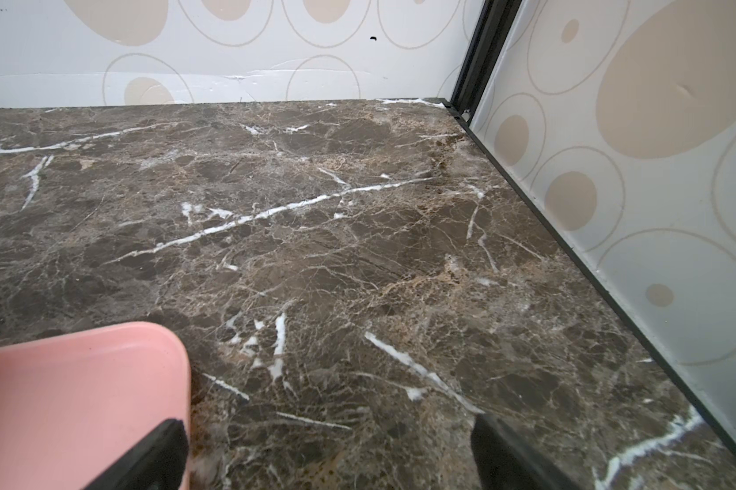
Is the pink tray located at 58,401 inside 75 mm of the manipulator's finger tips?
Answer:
nope
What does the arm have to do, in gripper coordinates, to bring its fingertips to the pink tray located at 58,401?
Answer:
left: 138 mm, down: 40 mm, forward: 45 mm
